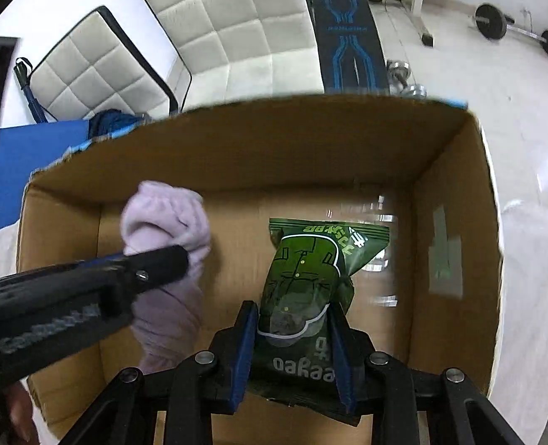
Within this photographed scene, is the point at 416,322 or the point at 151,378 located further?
the point at 416,322

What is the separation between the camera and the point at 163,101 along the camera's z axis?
0.698 metres

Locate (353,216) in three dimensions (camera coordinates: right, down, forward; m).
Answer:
(0.057, -0.005, 0.181)

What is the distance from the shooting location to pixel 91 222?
0.760ft

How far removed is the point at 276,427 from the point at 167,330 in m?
0.140

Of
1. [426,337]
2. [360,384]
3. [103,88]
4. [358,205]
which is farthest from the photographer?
[103,88]

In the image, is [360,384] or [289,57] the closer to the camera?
[360,384]

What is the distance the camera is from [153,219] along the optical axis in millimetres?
109

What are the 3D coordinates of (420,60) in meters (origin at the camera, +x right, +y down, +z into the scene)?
(0.726, -0.855, 0.964)

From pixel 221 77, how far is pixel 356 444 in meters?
0.826

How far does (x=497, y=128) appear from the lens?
803 millimetres

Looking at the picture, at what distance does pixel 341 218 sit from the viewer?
0.182 m

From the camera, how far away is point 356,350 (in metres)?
0.072

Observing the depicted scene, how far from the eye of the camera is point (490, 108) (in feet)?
2.719

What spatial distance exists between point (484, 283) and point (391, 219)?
9.6 cm

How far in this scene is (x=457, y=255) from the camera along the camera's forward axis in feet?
0.353

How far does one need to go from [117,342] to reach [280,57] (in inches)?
28.75

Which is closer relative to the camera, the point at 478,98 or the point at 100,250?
the point at 100,250

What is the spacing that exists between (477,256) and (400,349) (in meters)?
0.101

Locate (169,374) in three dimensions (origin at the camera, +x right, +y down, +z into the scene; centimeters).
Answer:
(-3.3, 4.6, 6.5)

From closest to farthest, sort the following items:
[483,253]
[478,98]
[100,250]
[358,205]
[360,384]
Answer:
[360,384] → [483,253] → [358,205] → [100,250] → [478,98]

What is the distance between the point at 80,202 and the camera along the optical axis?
21.5 centimetres

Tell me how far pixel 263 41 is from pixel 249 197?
0.613 m
